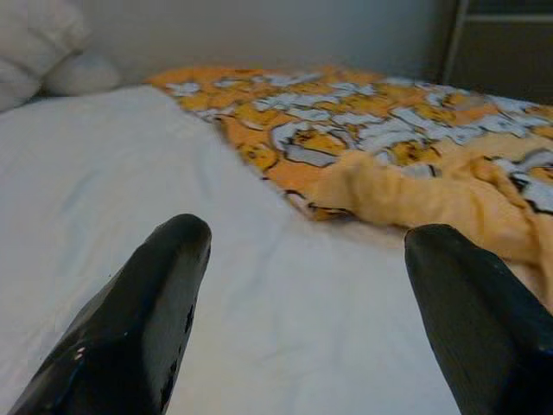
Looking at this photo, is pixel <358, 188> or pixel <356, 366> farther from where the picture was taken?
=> pixel <358, 188>
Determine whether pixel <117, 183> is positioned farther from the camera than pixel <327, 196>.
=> yes
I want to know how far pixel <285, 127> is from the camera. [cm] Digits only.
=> 71.7
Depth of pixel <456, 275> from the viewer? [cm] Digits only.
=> 7.7
